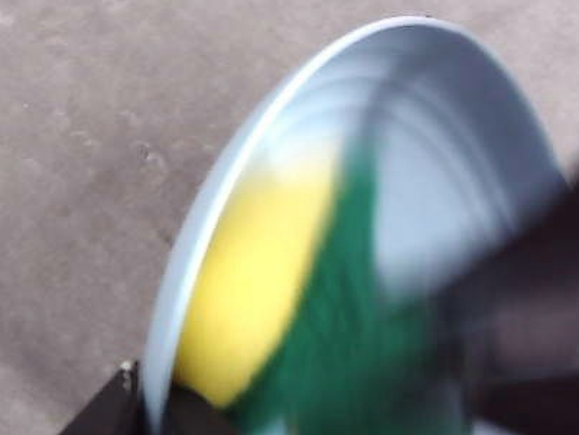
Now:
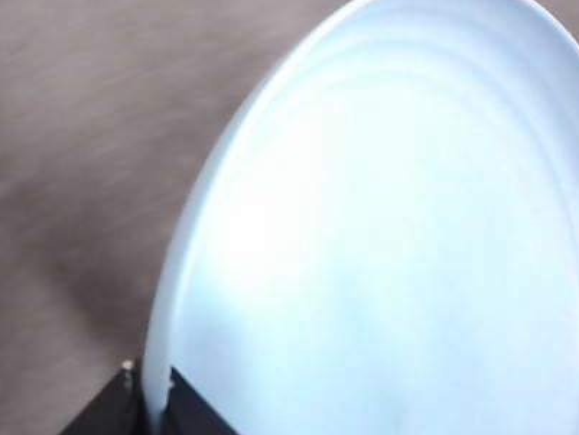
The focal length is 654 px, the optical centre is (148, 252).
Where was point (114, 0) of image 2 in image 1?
out of view
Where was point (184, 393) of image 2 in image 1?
on the gripper
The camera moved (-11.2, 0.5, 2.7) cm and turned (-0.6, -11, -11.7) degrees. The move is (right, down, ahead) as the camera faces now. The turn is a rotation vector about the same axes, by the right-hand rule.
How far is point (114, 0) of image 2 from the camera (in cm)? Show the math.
Match in image 1: out of view, so can't triangulate
Depth: about 41.3 cm
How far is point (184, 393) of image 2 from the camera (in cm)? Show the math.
Match in image 1: it moves with the camera, so can't triangulate
Depth: about 11.4 cm
